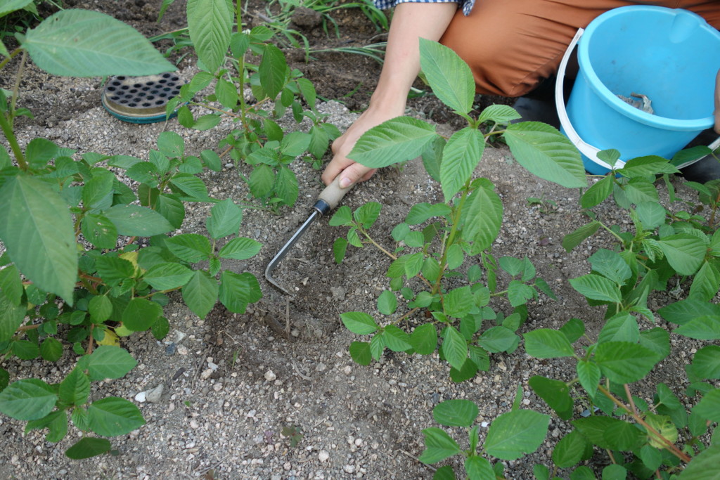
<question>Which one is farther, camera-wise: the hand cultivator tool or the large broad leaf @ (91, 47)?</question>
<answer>the hand cultivator tool</answer>
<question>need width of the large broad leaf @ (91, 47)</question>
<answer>5.7 cm</answer>
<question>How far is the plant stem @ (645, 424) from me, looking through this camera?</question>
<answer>71.7 cm</answer>
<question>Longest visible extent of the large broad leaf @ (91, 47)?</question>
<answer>15.3 cm</answer>
